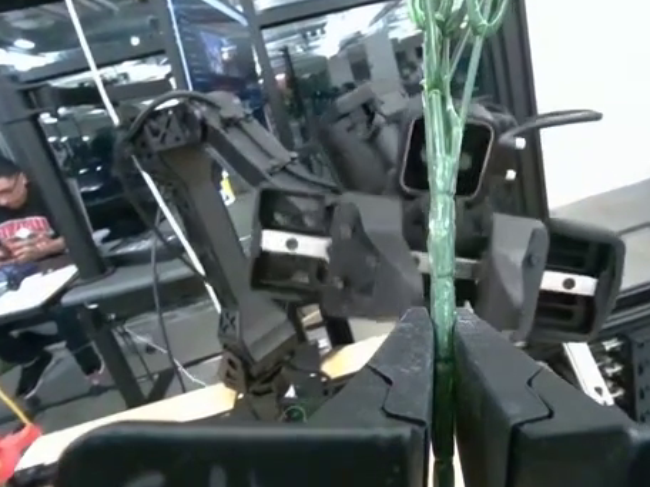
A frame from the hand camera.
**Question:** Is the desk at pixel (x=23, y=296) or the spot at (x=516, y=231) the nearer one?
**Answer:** The spot at (x=516, y=231) is closest.

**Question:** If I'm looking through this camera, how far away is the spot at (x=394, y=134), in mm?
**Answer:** Around 301 millimetres.

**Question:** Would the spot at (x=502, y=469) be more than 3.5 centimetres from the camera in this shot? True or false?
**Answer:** True

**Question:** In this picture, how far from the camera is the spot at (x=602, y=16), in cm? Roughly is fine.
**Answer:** Somewhere near 269 centimetres.

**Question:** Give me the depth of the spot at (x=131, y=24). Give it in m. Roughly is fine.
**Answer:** Close to 3.04 metres.

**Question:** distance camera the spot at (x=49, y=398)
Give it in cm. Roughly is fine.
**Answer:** I'd say 221 centimetres.

